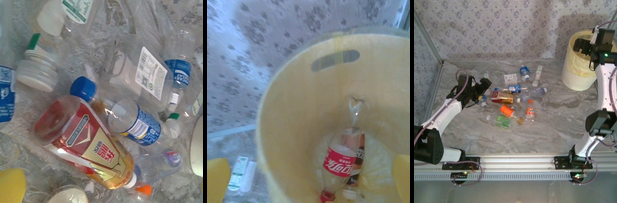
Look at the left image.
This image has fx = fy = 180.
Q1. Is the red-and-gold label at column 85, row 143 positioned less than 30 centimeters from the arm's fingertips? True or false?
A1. true

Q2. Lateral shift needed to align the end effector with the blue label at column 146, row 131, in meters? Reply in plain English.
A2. The lateral move that lines the hand up with the blue label at column 146, row 131 is 0.054 meters right.

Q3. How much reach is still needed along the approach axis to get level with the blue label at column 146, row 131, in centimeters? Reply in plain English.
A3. Depth-wise, along the approach, the blue label at column 146, row 131 lies in front of the fingers by 18.0 centimeters.

